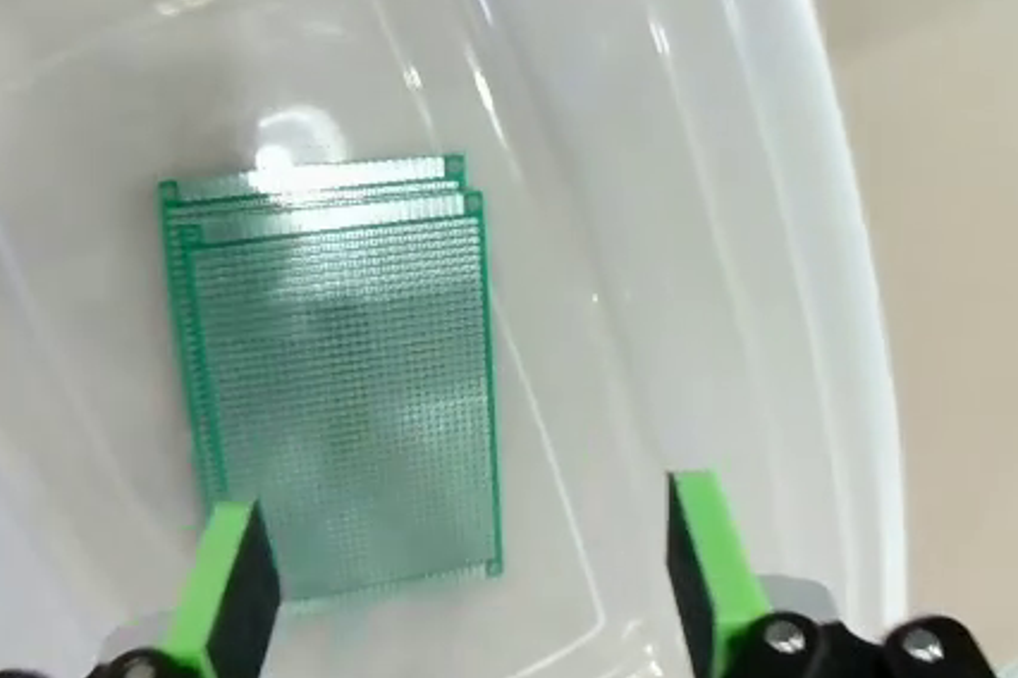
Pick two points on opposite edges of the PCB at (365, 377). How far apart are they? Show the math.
True size ≈ 8.7 cm
Opposite edges: (184, 394), (494, 365)
Size in pixels = √((494 − 184)² + (394 − 365)²) = 311 px
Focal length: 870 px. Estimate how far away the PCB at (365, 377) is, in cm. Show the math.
Depth = focal length × true size / size in pixels = 870 × 8.7 / 311 = 24.3 cm
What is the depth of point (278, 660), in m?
0.25
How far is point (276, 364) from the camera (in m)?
0.23
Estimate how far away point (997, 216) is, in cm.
30.4
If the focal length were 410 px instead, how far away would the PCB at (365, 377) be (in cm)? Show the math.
Depth = focal length × true size / size in pixels = 410 × 8.7 / 311 = 11.5 cm
